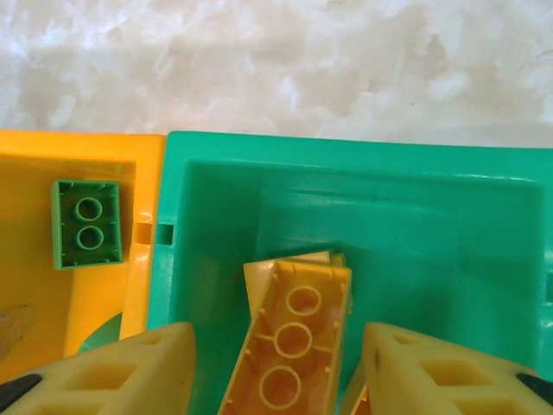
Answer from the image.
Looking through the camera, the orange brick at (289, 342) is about 0.12 metres away.
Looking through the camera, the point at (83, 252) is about 0.19 metres away.
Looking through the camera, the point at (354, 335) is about 0.17 metres away.
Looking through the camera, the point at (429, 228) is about 0.16 metres away.
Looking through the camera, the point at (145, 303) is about 0.11 metres away.
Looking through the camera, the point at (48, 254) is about 0.20 metres away.
